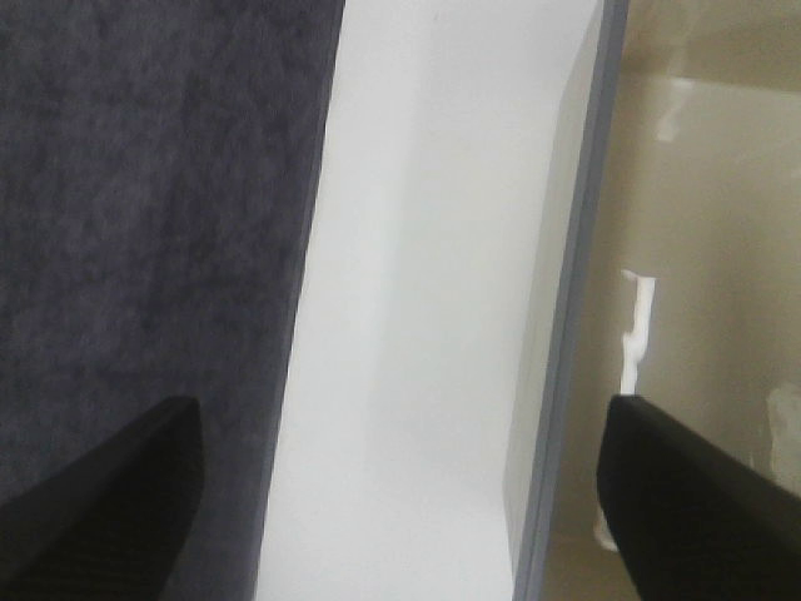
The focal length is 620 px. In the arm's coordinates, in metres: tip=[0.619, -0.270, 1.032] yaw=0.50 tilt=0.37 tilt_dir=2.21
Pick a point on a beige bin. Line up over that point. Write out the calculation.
Beige bin: at (702, 251)
Going straight down, the gripper lands at: (413, 327)
Gap right in the image ≈ 0.189 m
Gap up in the image ≈ 0.052 m
Image right, in the arm's axes = (cos(yaw), sin(yaw)) = (cos(0.50), sin(0.50)) = (0.878, 0.479)
Image up, in the arm's axes = (-sin(yaw), cos(yaw)) = (-0.479, 0.878)
Move = gap right × image right + gap up × image up = 0.189 × (0.878, 0.479) + 0.052 × (-0.479, 0.878) = (0.141, 0.136) m
New position = tip + move = (0.619, -0.270) + (0.141, 0.136) = (0.760, -0.134) m
Length of the move = √(0.141² + 0.136²) = 0.196 m
Already lined up (within 0.02 m)? 0.196 ≥ 0.02, so no
